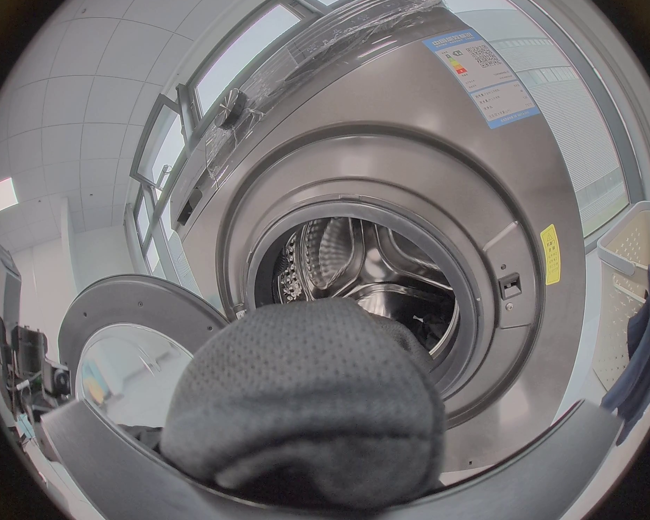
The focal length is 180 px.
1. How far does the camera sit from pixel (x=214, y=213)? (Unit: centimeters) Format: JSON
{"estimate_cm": 25.6}
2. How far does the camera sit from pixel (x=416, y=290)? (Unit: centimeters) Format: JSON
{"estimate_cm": 43.3}
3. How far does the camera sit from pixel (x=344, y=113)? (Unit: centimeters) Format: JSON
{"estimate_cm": 14.1}
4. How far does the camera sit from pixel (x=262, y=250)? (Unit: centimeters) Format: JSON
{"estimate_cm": 23.2}
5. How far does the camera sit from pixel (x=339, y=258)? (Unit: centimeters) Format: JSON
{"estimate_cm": 51.7}
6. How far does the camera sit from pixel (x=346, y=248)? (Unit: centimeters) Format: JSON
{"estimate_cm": 49.4}
